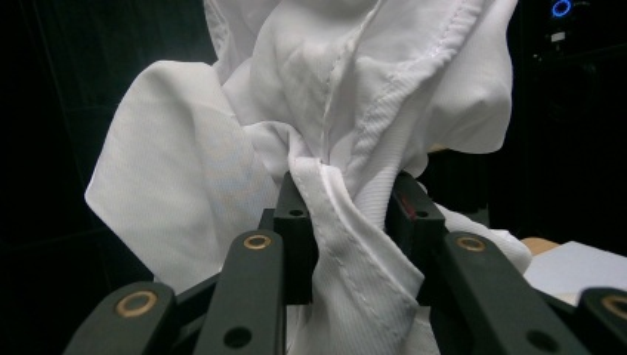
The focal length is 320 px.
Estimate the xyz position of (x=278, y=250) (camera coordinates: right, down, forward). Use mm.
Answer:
(-8, 16, 70)

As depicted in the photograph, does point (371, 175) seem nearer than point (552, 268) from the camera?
Yes

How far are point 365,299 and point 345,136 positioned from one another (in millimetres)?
45

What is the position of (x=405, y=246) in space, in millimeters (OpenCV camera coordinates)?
(24, 18, 82)

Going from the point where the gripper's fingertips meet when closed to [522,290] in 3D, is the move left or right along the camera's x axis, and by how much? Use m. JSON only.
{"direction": "right", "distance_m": 0.029}

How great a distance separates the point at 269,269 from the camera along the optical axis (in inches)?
2.52

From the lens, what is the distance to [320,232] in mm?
81

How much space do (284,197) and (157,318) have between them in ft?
0.14

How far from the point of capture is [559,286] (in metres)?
0.52

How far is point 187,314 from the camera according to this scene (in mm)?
66

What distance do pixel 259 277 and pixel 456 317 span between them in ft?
0.14

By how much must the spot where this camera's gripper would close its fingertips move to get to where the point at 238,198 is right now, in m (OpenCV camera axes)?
(-0.037, 0.000, 0.004)

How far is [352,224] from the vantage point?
0.256ft

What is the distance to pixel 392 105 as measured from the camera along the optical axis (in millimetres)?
83

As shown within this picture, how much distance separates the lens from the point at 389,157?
8.7 cm

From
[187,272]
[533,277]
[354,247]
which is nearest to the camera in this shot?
[354,247]

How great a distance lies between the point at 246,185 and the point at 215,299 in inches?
2.52

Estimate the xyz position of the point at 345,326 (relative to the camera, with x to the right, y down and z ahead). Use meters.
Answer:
(0.008, 0.036, 0.077)

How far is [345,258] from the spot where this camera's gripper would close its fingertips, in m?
0.04

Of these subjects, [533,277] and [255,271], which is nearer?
[255,271]

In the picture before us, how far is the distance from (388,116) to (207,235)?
0.09 m

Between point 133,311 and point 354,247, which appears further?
point 354,247

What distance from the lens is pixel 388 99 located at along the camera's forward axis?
0.08 metres

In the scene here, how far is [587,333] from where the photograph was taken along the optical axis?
57 millimetres

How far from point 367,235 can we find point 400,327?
22 mm

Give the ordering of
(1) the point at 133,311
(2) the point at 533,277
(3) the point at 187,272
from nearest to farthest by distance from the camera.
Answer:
1. (1) the point at 133,311
2. (3) the point at 187,272
3. (2) the point at 533,277

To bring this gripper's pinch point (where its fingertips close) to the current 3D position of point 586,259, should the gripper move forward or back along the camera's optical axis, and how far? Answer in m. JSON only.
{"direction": "forward", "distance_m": 0.468}
